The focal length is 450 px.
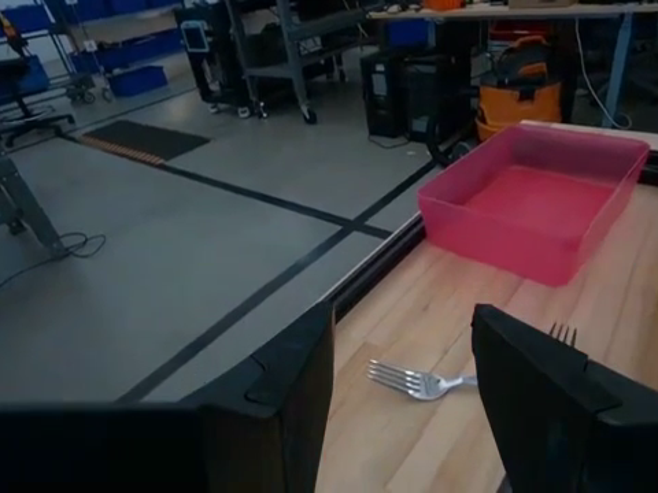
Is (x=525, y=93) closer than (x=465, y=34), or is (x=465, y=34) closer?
(x=525, y=93)

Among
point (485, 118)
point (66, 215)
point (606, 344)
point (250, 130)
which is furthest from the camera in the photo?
point (250, 130)

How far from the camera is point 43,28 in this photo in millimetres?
4549

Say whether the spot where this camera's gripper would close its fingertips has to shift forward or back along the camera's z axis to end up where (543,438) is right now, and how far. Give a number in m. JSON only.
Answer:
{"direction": "back", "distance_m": 0.039}

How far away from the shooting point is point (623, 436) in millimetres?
51

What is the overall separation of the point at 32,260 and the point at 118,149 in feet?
4.999

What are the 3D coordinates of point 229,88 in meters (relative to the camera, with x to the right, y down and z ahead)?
(-0.848, -1.365, 3.929)

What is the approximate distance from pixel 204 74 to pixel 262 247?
260.0 cm

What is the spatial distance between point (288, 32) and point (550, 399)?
360.5cm

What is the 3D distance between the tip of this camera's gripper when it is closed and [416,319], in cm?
32.5

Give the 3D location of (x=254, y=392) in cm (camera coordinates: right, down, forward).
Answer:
(-1.0, 2.0, 6.3)

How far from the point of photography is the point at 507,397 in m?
0.082

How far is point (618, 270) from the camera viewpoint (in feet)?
1.393

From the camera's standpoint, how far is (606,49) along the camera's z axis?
7.786 ft

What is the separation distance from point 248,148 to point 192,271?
1.462 meters

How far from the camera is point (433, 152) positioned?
264.2 cm

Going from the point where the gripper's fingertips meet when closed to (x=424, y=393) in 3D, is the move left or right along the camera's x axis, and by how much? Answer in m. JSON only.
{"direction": "right", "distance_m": 0.056}

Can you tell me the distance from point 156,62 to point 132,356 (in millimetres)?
4553

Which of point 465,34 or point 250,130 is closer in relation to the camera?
point 465,34

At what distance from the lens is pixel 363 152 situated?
290.4 cm

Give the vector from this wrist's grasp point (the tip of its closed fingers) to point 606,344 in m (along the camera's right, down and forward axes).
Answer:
(0.216, 0.064, 0.247)

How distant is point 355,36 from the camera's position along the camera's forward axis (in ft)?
12.876

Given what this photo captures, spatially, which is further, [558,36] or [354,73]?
[354,73]

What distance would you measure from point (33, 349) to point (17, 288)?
540 mm

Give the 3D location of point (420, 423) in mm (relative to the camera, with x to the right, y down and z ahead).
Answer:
(69, 135, 330)

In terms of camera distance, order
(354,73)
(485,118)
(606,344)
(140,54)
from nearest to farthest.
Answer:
(606,344) < (485,118) < (354,73) < (140,54)

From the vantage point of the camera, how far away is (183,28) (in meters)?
3.795
